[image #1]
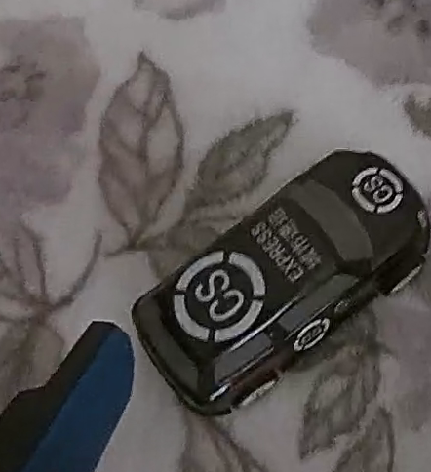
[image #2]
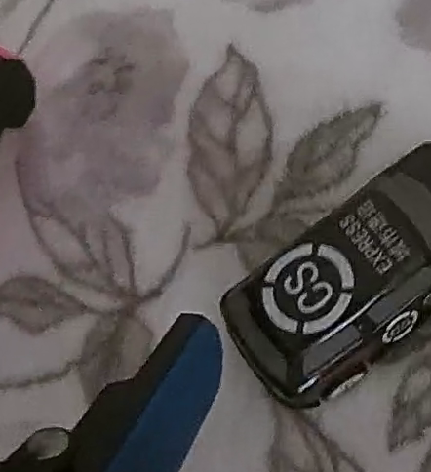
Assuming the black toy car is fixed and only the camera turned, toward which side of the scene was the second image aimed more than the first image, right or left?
Left.
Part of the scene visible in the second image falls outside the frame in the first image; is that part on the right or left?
Left.
